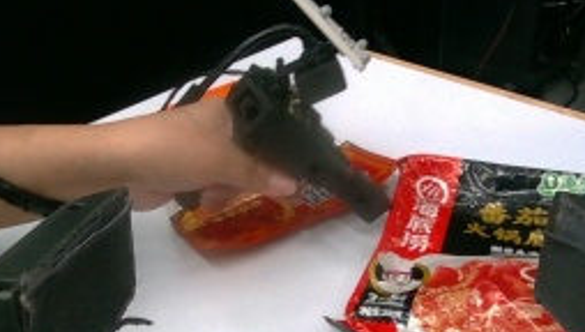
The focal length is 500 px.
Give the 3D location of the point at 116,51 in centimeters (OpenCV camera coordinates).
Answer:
(-44.3, -28.6, 126.5)

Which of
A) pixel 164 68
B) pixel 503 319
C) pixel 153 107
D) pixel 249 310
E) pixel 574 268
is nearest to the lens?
pixel 574 268

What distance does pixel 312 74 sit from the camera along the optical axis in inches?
12.40

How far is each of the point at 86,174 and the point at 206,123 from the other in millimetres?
80

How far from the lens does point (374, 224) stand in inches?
15.58

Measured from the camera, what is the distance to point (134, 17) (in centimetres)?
127.1

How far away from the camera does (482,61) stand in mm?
1631

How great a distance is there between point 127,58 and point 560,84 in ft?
4.807

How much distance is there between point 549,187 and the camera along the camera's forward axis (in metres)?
0.375

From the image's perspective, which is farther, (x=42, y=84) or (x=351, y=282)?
(x=42, y=84)

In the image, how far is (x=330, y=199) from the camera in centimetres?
41.5

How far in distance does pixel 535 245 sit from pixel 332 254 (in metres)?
0.139

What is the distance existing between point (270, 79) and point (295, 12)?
54.08 inches

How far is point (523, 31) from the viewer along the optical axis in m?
1.574

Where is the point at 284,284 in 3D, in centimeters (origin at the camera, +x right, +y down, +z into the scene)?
(-0.6, 8.5, 35.5)

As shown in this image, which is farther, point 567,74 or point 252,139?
point 567,74

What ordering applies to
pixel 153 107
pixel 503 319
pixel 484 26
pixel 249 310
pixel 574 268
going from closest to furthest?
pixel 574 268, pixel 503 319, pixel 249 310, pixel 153 107, pixel 484 26

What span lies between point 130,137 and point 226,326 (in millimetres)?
139

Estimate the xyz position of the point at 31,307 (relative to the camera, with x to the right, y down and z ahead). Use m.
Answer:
(-0.033, 0.018, 0.062)

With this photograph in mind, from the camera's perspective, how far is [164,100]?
63.1 cm

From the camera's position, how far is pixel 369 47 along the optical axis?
170.2 centimetres

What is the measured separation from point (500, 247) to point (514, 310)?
0.238 feet
